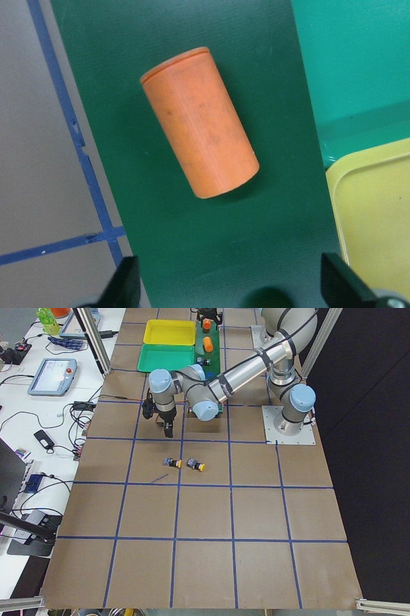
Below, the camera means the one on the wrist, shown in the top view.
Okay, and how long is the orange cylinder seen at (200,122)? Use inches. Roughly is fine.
About 3 inches
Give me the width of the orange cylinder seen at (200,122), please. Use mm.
About 44 millimeters
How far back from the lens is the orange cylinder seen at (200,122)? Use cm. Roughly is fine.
About 17 centimeters
